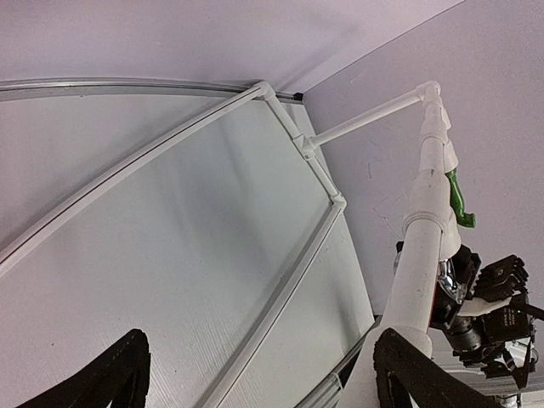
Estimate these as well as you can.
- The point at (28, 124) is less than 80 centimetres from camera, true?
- yep
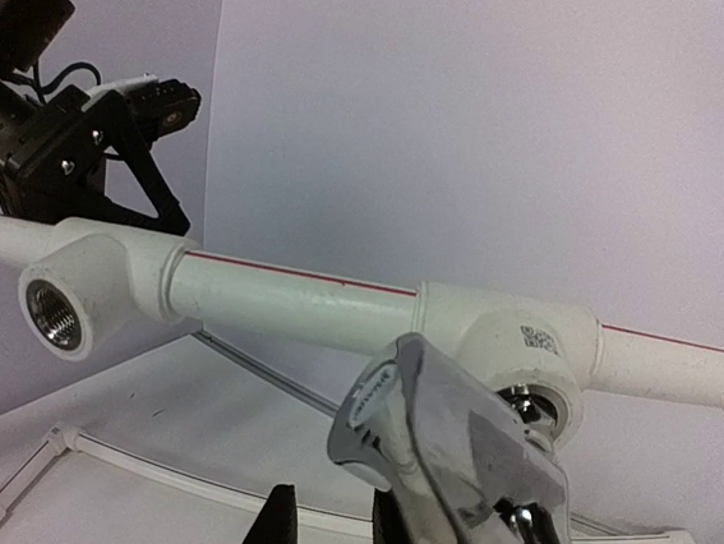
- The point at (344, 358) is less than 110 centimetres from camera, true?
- yep
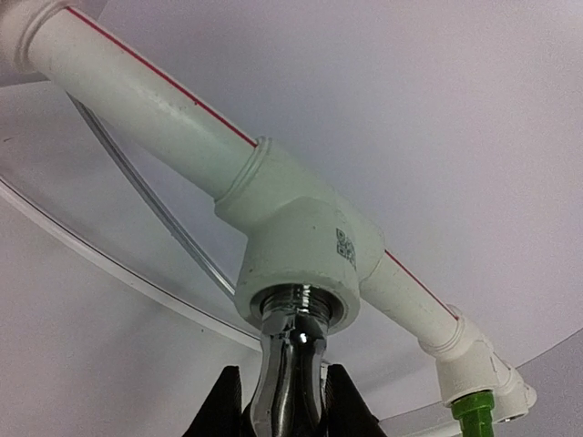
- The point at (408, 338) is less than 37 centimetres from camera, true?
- nope
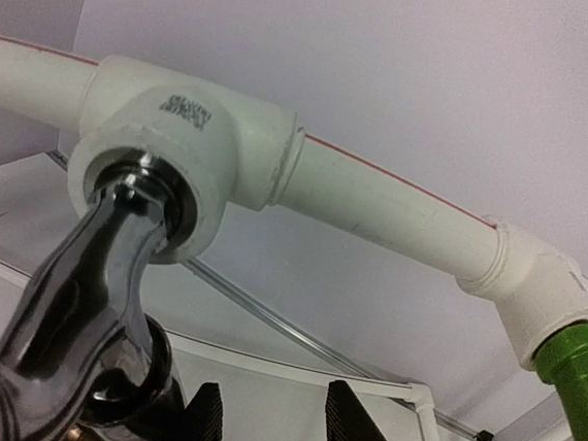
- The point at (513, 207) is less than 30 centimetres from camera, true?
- nope
